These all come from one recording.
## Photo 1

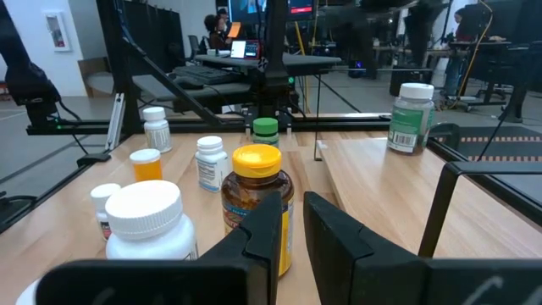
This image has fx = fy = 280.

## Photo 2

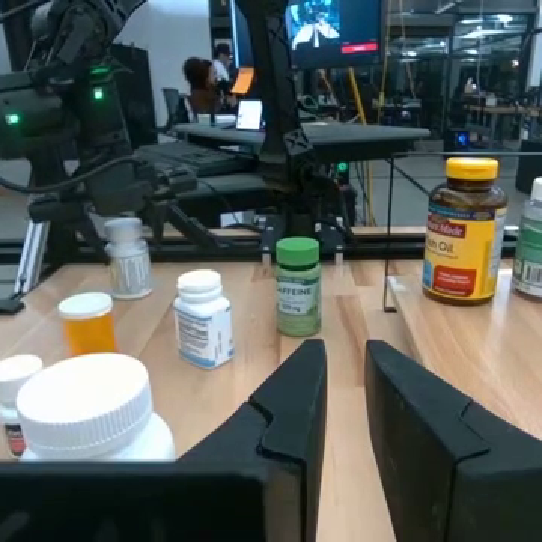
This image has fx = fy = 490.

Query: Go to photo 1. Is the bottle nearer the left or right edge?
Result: left
